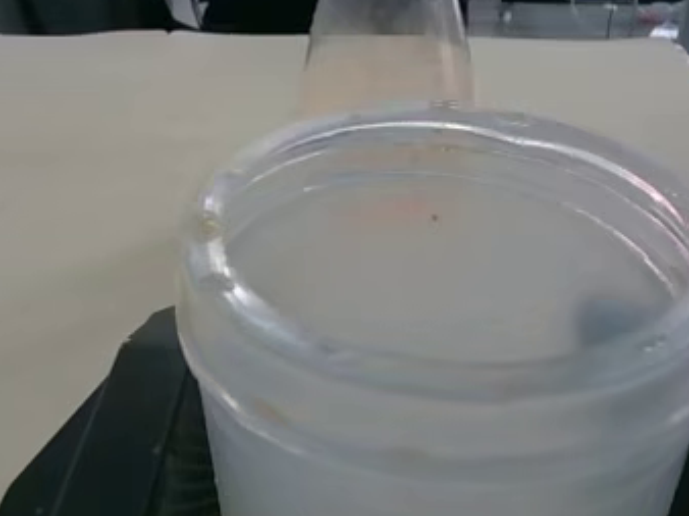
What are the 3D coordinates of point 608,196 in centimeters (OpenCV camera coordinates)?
(2.8, -0.6, 8.4)

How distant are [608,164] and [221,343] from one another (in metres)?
0.046

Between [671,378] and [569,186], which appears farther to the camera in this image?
[569,186]

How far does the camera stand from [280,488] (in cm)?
6.6

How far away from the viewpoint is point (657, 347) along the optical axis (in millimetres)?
63

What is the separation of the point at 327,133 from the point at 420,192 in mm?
12

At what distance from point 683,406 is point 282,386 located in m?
0.032

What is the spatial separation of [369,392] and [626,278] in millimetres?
33

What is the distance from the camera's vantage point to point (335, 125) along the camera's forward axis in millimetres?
93

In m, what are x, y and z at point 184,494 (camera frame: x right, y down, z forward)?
(-0.013, 0.020, 0.067)

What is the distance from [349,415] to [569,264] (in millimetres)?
34

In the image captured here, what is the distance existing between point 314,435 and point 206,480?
16 mm

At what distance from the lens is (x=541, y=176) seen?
0.088 meters

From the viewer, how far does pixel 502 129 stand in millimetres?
91

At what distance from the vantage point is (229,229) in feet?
0.259

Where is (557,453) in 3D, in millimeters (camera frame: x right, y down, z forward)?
(16, 15, 61)

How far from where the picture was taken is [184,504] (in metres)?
0.067

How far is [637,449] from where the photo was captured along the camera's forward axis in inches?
2.48

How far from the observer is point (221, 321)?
65 millimetres
